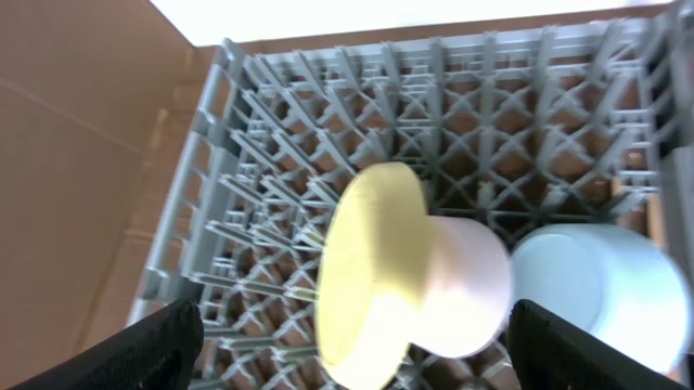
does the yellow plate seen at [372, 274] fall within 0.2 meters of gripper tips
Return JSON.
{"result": true}
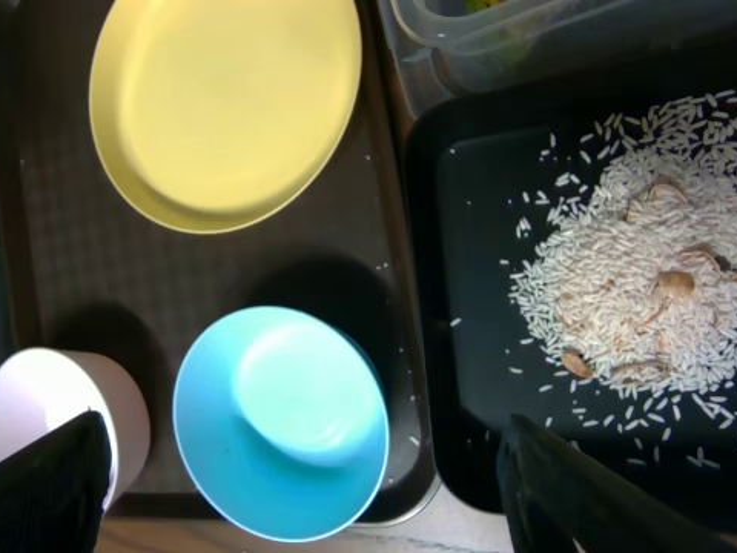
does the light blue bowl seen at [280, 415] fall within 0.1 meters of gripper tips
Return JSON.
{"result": false}
